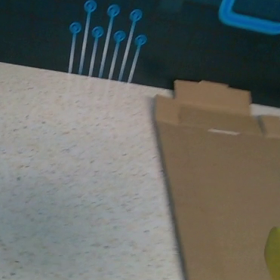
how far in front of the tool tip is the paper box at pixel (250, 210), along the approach 23.4 centimeters.
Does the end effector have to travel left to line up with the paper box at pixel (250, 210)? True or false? False.
